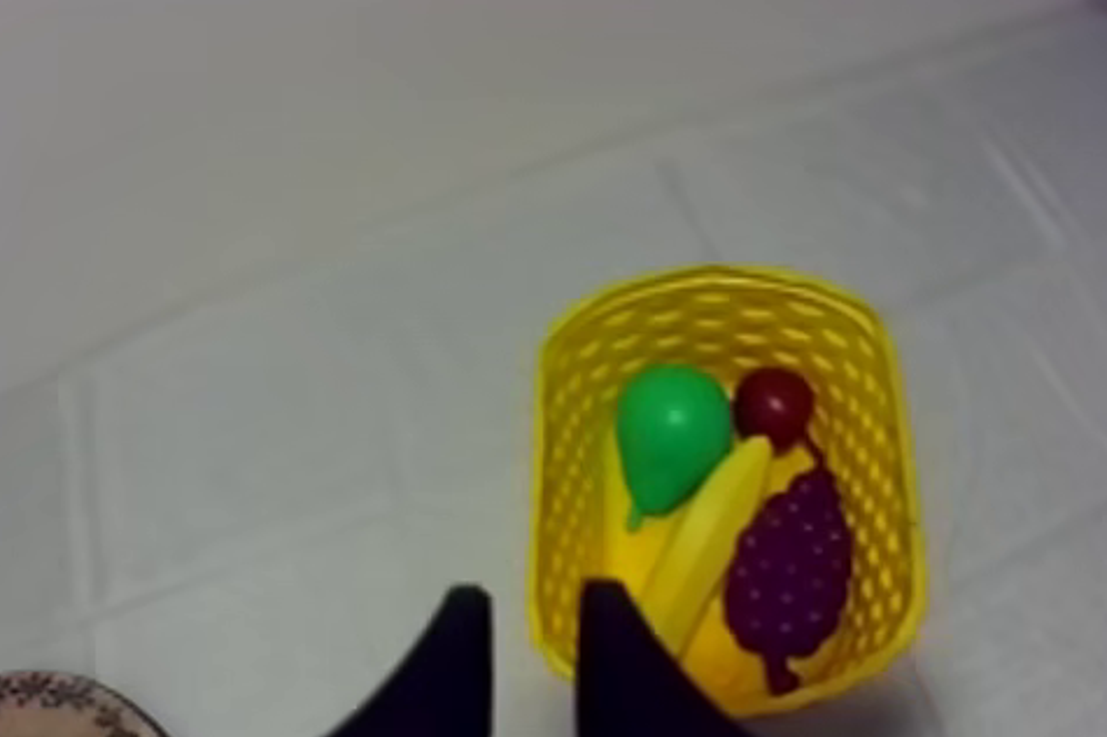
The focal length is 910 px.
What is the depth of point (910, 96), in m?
0.612
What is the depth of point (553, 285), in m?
0.577
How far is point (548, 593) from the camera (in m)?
0.401
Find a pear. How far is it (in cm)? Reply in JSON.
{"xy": [670, 430], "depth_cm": 46.0}
